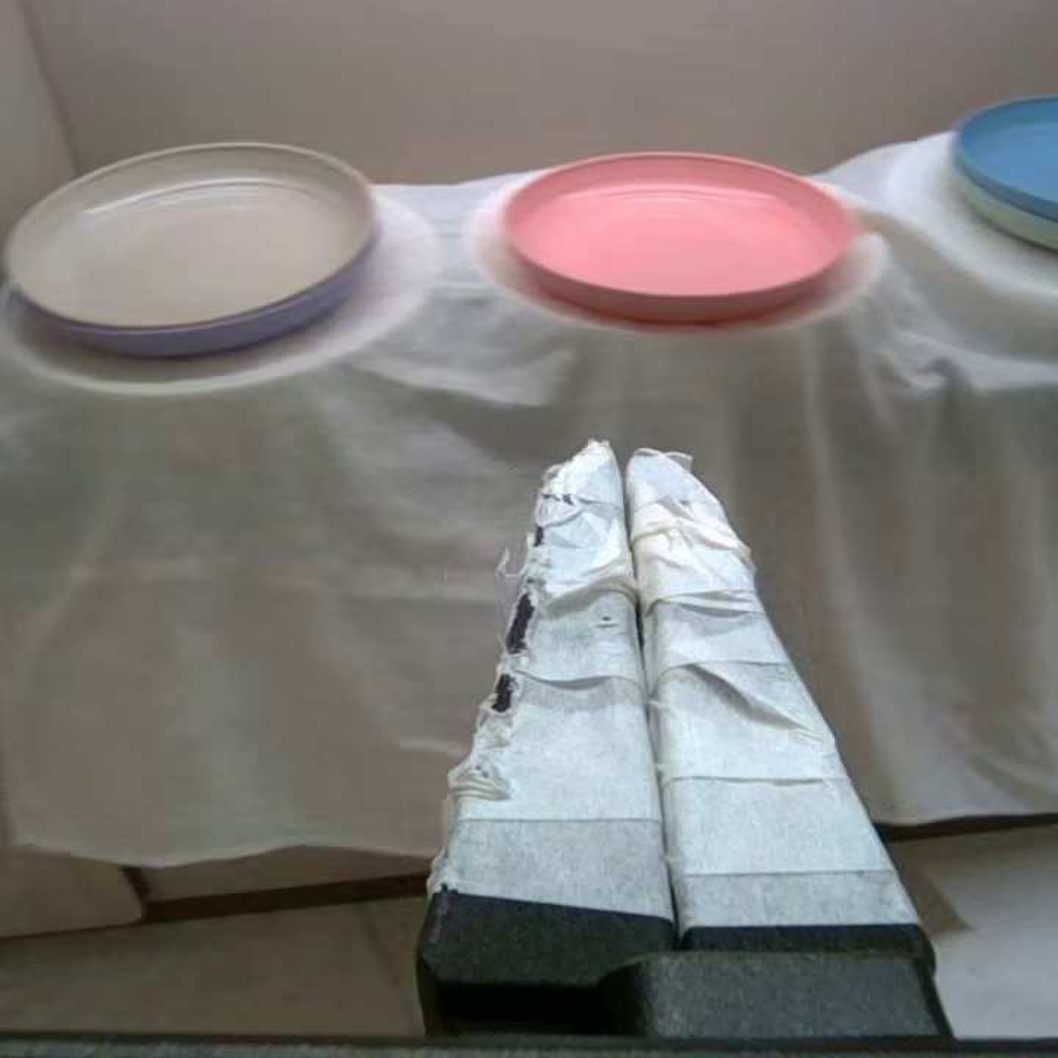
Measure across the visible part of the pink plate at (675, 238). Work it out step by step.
Real size ≈ 19.5 cm
Edge pixels: (506, 238), (853, 238)
Size in pixels = 853 - 506 = 347 px
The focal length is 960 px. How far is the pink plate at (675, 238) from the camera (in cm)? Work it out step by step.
Distance from the camera = focal length × real size / size in pixels = 960 × 19.5 / 347 = 53.9 cm
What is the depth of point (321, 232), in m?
0.546
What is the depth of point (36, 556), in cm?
45.8
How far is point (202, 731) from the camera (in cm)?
48.4
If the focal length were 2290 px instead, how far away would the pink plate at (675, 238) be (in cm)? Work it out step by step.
Distance from the camera = focal length × real size / size in pixels = 2290 × 19.5 / 347 = 128.7 cm
